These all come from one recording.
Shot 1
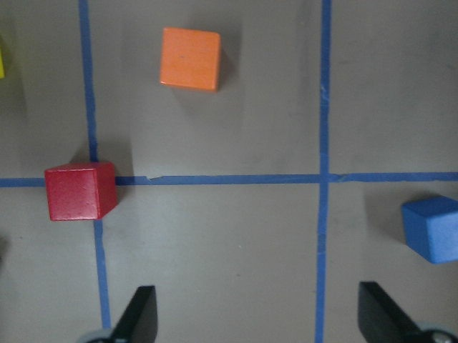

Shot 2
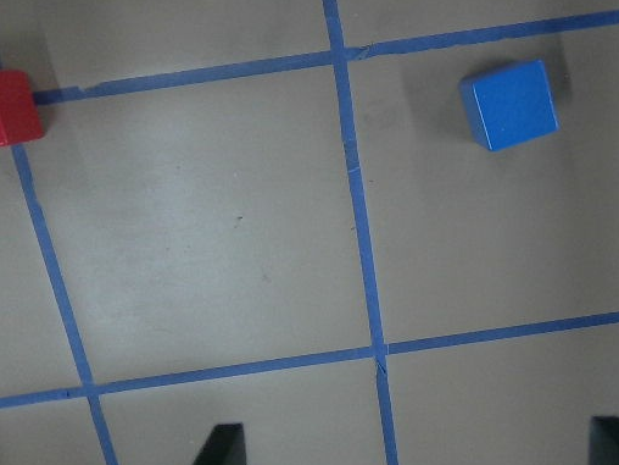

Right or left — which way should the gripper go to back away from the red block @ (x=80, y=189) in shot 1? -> right
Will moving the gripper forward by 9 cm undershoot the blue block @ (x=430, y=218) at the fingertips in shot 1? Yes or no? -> yes
